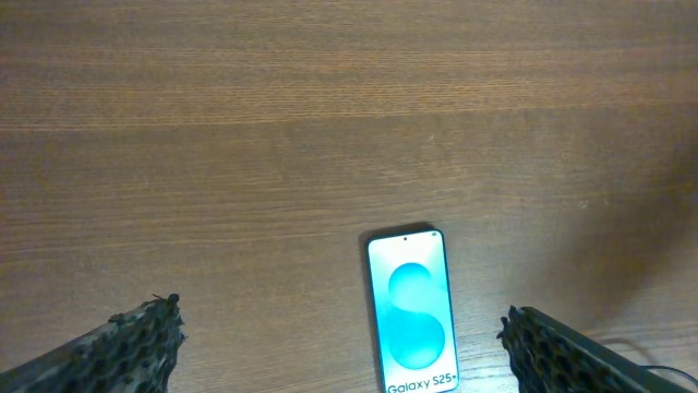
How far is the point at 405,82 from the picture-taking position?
337mm

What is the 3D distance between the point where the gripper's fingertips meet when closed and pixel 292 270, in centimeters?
23.3

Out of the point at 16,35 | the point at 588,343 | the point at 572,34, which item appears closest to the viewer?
the point at 588,343

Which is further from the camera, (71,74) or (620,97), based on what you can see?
(620,97)

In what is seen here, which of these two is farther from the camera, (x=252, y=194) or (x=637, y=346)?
(x=637, y=346)

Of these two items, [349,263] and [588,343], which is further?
[349,263]

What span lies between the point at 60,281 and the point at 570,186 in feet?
1.59

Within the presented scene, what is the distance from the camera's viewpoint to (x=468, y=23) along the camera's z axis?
13.68 inches

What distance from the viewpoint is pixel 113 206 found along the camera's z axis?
29.6 centimetres

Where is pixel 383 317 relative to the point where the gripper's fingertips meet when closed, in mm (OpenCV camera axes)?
(32, 77, 231)

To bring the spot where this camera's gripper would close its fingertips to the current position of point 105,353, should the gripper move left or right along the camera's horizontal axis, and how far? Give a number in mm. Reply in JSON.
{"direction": "left", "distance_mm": 50}

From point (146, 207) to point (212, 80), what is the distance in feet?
0.40

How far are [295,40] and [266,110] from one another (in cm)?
6.9

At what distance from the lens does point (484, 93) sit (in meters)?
0.35

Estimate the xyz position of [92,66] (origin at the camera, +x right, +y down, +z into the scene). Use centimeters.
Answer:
(-21.4, -10.9, 29.2)

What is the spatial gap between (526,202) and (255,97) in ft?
0.93

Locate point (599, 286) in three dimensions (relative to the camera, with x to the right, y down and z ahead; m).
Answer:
(0.268, 0.096, 0.376)

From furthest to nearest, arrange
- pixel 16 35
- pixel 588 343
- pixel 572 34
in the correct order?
pixel 572 34
pixel 16 35
pixel 588 343

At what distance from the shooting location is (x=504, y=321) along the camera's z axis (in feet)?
1.13

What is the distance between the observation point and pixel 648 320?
1.272 feet

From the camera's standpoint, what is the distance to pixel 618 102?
14.90 inches

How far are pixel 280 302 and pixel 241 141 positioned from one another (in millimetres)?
148

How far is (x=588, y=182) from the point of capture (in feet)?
1.22

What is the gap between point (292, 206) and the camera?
1.052 feet

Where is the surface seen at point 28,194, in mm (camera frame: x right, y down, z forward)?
(-261, -2, 285)

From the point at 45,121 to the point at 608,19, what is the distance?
0.55m

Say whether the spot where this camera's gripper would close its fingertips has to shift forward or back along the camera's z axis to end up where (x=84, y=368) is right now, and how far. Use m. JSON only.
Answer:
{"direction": "back", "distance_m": 0.027}
